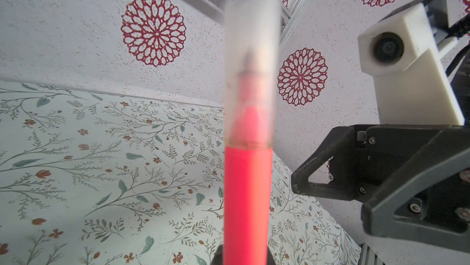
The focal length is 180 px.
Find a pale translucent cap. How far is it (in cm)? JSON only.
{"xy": [253, 12], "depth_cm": 4.6}
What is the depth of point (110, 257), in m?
0.248
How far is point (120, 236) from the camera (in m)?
0.271
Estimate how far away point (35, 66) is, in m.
0.391
